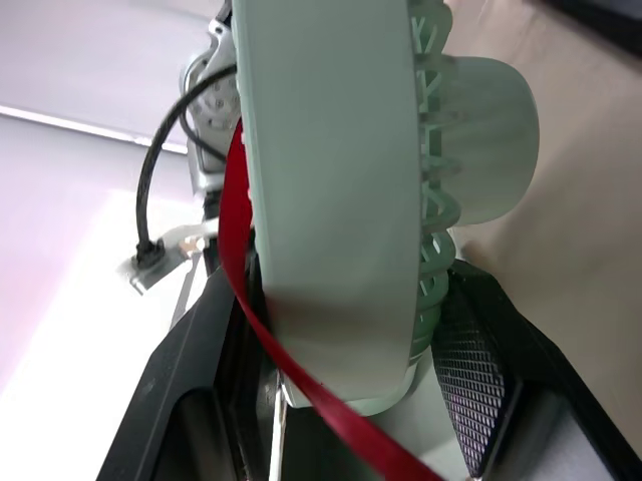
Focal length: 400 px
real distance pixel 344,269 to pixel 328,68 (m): 0.032
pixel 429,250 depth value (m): 0.071
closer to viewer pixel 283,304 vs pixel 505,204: pixel 283,304
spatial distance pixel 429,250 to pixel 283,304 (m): 0.028
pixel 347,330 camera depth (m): 0.071
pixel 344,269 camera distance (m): 0.066
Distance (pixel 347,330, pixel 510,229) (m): 0.138
